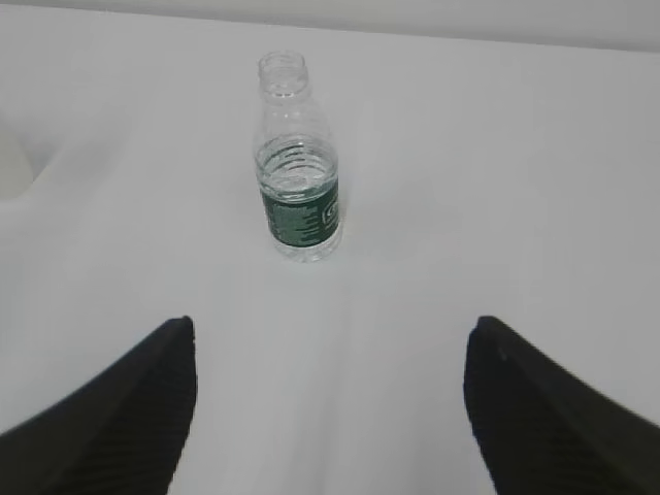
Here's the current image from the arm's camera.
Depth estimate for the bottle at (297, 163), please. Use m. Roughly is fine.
Approximately 0.35 meters.
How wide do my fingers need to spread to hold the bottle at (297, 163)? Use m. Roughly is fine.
Roughly 0.06 meters.
